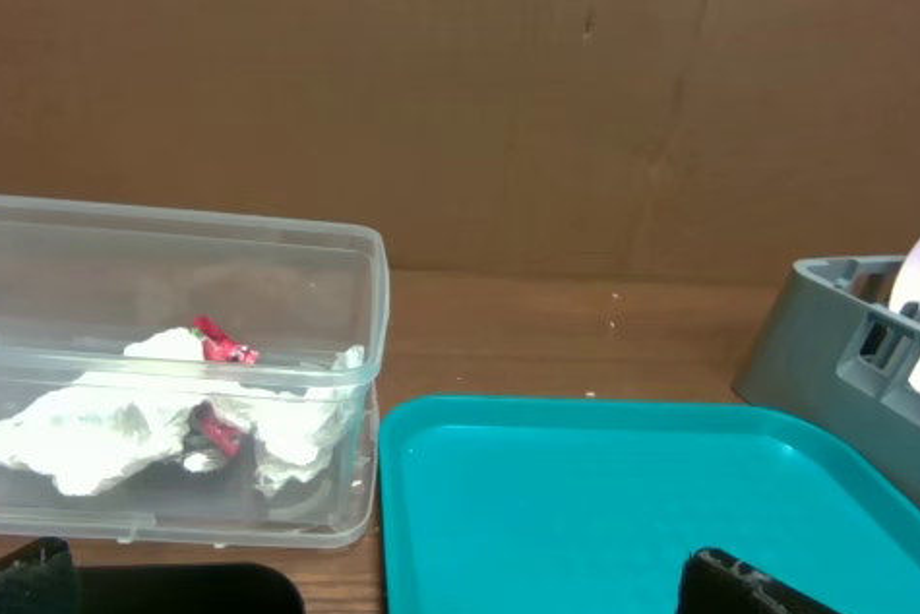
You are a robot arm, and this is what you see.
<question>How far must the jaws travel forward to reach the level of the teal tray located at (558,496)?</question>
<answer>The teal tray located at (558,496): 0.210 m.</answer>
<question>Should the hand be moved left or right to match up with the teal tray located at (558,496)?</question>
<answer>Looks like right.</answer>
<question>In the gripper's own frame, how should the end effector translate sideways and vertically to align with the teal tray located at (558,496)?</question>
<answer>It's 0.100 m to the right and 0.157 m down.</answer>
